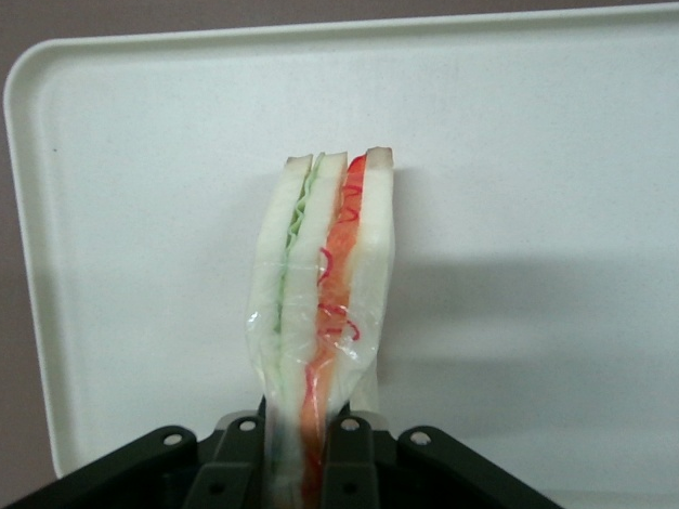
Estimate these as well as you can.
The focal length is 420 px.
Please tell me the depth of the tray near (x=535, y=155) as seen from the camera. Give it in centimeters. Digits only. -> 20.9
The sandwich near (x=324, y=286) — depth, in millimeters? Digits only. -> 135
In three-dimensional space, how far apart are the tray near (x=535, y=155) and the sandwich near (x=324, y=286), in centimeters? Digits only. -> 14.0
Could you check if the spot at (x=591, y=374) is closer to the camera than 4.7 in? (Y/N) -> N
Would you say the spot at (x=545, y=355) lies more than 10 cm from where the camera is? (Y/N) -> Y
